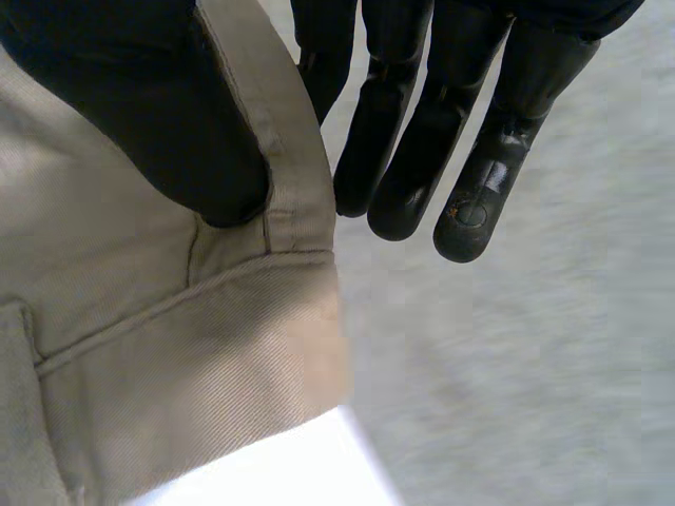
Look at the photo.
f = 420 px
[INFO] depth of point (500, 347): 15.9 inches
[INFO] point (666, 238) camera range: 15.0 inches
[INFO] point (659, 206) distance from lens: 15.1 inches
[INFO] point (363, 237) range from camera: 17.1 inches
